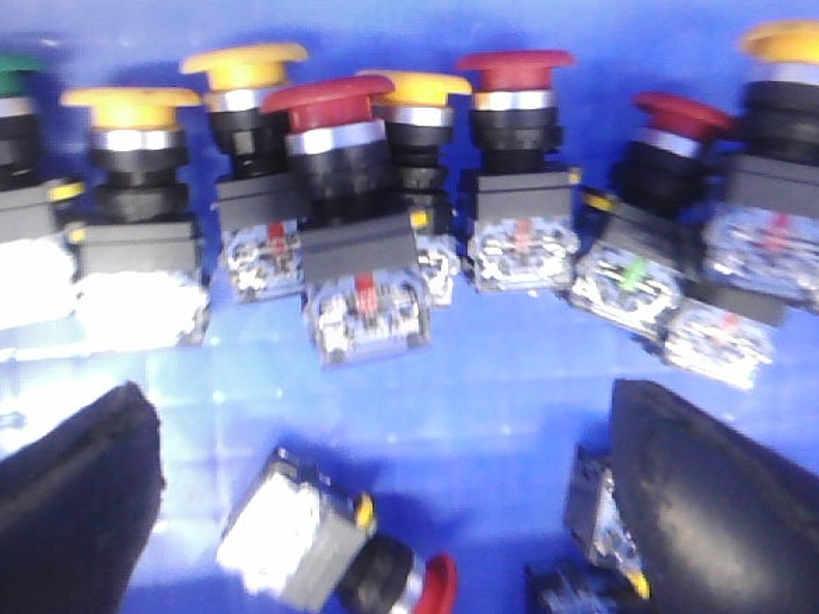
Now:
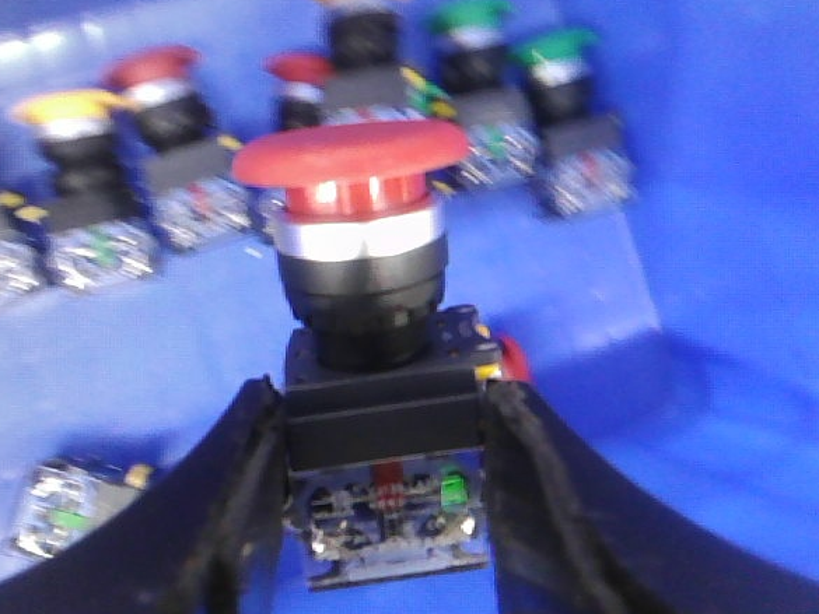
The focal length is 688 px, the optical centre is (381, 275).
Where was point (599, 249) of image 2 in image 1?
out of view
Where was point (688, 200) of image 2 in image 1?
out of view
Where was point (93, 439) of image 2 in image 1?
[319, 444]
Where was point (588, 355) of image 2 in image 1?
out of view
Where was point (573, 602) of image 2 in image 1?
on the gripper
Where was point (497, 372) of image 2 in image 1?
moved
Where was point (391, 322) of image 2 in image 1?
moved
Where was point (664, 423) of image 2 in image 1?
out of view
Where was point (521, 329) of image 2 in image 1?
hidden
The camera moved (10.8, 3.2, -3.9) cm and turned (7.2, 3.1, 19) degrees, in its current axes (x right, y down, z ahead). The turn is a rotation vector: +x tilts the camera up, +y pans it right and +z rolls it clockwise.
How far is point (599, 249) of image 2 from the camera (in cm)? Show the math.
Same point in image 1: out of view, so can't triangulate
Depth ~ 32.3 cm
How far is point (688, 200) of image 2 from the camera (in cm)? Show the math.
Same point in image 1: out of view, so can't triangulate
Depth ~ 28.1 cm
